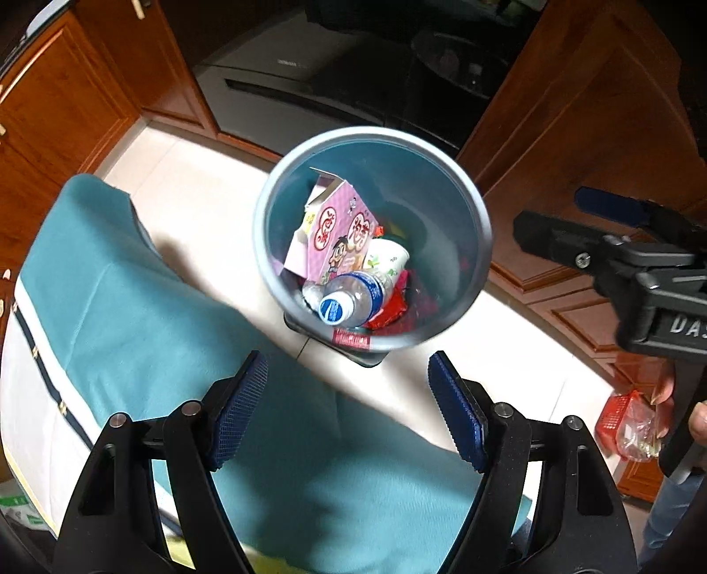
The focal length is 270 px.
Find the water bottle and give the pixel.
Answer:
[351, 300]

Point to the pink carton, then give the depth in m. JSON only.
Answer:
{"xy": [336, 234], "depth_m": 0.295}

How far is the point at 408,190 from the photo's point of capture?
1.090 feet

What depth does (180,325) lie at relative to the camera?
0.165 meters

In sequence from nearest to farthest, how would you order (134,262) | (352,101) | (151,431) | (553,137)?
(151,431), (134,262), (553,137), (352,101)

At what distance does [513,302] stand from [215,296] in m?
0.815

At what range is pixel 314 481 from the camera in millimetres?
143

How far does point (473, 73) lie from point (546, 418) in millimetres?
901

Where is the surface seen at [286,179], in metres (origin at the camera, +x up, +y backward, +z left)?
(0.109, -0.255, 0.061)

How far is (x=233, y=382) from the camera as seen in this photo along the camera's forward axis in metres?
0.087

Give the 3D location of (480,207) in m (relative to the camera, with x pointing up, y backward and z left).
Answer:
(0.082, -0.248, -0.138)

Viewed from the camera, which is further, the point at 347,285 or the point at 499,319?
the point at 499,319

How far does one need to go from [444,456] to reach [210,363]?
0.743ft

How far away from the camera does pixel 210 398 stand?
0.077m

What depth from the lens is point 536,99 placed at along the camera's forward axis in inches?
7.18

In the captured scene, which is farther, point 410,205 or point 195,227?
point 195,227

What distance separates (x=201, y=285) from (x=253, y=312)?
0.170m

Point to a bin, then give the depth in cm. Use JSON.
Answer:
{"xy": [480, 208], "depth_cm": 24.8}

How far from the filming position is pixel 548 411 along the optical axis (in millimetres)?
607

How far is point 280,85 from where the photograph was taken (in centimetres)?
36.7
